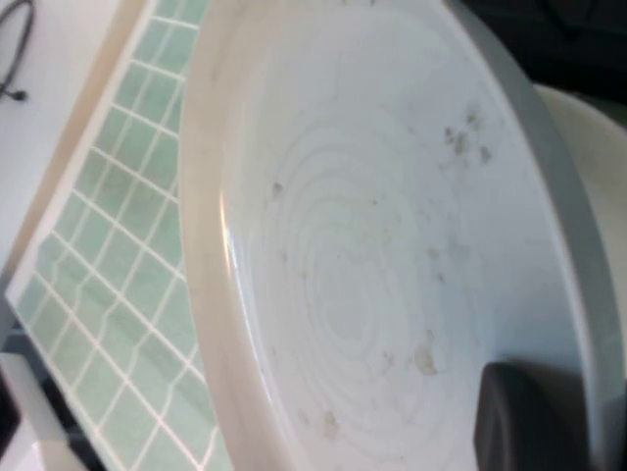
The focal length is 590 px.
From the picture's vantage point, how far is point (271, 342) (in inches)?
9.61

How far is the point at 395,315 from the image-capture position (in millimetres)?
177

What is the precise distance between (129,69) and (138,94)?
0.109 ft

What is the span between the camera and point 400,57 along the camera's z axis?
0.152 metres

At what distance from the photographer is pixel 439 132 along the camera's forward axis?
146 mm

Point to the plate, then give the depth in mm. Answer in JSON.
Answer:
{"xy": [372, 226], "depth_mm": 178}

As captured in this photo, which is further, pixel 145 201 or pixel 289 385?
pixel 145 201

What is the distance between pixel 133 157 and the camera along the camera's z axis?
44.0 cm

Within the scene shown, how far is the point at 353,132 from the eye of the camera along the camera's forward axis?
6.95 inches

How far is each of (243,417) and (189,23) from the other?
1.011 ft

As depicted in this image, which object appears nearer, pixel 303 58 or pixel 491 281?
pixel 491 281

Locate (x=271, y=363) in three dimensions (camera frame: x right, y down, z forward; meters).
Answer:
(-0.014, 0.050, 0.245)

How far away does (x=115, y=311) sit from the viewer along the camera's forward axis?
1.335 feet

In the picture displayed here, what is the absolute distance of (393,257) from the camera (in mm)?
173

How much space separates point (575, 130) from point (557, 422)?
0.156 meters

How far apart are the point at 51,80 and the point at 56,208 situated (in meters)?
0.138

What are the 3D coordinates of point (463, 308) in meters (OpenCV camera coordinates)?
(0.040, 0.017, 0.150)

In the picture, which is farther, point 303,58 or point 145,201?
point 145,201
